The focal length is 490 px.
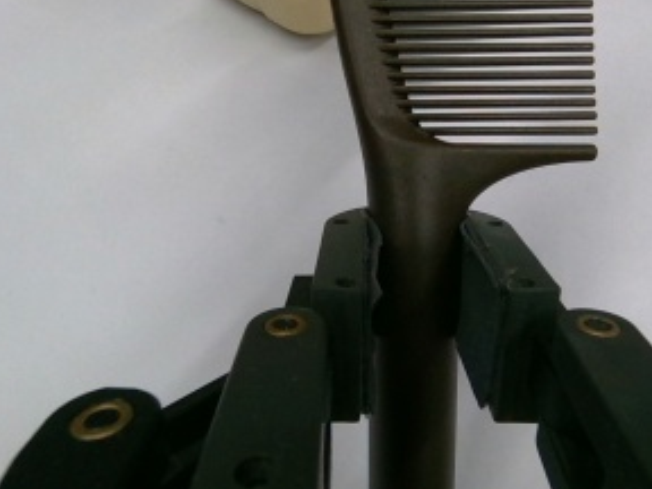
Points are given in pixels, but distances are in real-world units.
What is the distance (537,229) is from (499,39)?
0.322 ft

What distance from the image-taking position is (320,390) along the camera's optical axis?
2.37 inches

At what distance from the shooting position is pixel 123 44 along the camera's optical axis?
22.7cm

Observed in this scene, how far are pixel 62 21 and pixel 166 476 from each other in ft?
0.779

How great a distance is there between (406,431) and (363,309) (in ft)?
0.109

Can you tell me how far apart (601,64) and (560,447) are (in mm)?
193

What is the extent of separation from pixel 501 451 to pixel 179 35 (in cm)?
21.3

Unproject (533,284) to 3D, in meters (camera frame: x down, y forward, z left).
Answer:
(0.006, 0.074, -0.033)

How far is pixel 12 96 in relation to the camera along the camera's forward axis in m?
0.219

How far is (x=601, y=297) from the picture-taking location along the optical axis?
0.161 m

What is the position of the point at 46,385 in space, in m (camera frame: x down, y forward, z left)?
(0.045, 0.166, 0.089)

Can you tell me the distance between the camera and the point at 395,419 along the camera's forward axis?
0.095 meters

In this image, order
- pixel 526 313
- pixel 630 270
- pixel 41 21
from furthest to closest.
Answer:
pixel 41 21 → pixel 630 270 → pixel 526 313

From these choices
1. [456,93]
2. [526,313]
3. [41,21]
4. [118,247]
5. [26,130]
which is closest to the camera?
[526,313]

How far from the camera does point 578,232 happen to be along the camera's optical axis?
0.171m

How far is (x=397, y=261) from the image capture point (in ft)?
0.314

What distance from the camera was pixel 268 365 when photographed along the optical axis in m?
0.065

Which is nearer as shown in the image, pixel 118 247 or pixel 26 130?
pixel 118 247

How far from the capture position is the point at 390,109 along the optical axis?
94mm

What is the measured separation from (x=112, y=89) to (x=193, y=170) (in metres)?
0.056

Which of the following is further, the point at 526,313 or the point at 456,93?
the point at 456,93

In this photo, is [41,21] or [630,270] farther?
[41,21]

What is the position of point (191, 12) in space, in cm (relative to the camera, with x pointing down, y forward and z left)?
(-10.6, 23.3, 6.0)
